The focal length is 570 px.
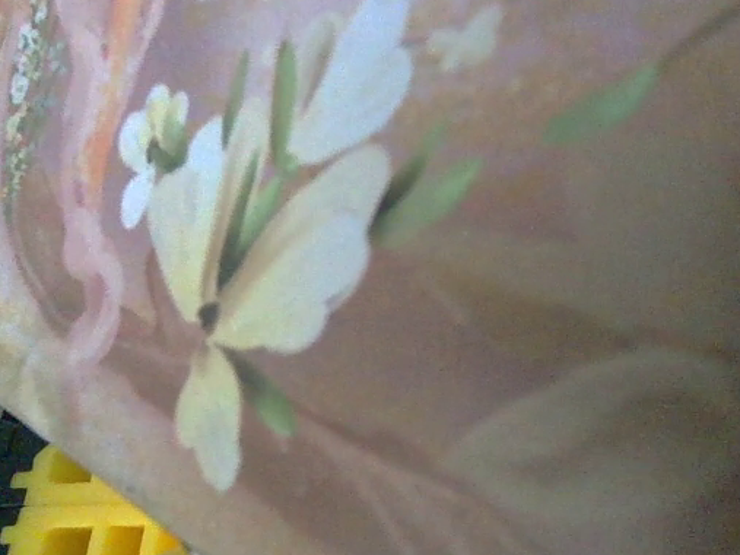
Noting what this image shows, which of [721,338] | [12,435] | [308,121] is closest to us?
[721,338]

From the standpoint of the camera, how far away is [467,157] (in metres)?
0.062

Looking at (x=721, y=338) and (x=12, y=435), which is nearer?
(x=721, y=338)

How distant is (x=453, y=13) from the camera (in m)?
0.065

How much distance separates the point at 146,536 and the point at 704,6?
0.127 metres

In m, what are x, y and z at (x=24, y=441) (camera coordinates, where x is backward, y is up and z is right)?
(-0.130, -0.037, -0.077)

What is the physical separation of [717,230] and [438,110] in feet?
0.103

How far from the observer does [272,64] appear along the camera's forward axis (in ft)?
0.256

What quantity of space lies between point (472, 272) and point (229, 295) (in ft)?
0.113

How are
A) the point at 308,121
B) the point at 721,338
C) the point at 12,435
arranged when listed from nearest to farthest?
1. the point at 721,338
2. the point at 308,121
3. the point at 12,435

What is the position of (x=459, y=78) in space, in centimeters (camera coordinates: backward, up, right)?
(-6.4, 2.2, 1.0)

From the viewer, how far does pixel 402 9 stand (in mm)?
68

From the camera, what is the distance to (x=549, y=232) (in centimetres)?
5.6

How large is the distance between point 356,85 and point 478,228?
25mm

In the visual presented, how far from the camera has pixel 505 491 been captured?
0.054 meters

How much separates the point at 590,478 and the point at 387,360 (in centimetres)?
2.4

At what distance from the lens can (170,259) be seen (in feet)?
0.282

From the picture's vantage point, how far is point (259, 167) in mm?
77

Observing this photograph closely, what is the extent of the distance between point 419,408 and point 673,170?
3.4 centimetres

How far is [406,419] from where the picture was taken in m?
0.060

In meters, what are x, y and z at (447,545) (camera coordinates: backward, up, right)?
(-0.055, -0.026, 0.008)
